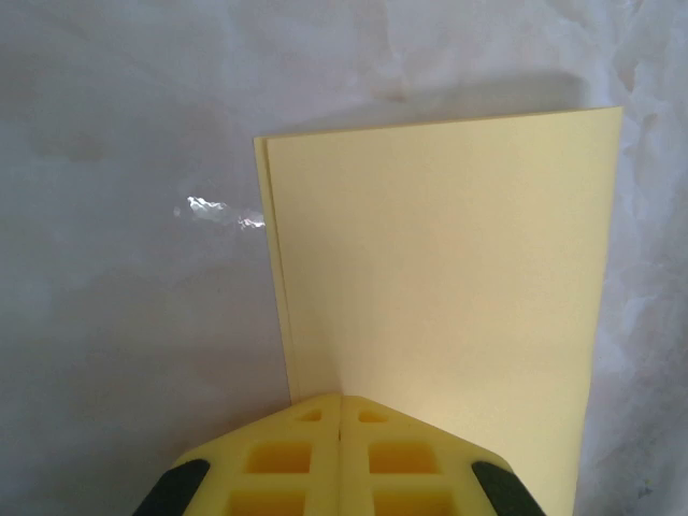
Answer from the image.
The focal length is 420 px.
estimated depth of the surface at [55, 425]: 0.067m.
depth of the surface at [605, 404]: 0.160m.
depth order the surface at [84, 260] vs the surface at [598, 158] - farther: The surface at [598, 158].
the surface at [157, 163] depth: 0.066m.
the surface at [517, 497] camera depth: 0.055m.
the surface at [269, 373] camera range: 0.084m.
